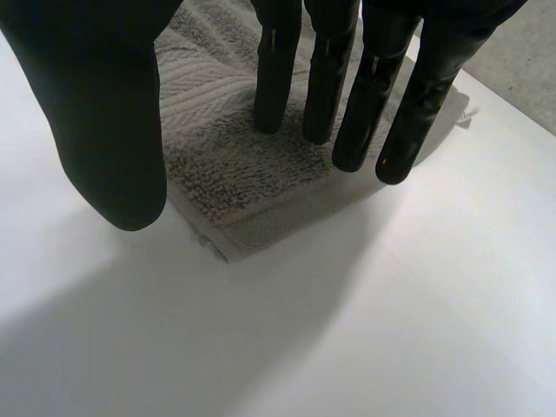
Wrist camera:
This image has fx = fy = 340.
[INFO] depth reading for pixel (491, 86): 56.1 centimeters.
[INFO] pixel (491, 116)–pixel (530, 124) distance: 9.4 centimeters.
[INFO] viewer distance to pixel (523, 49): 52.2 centimeters.
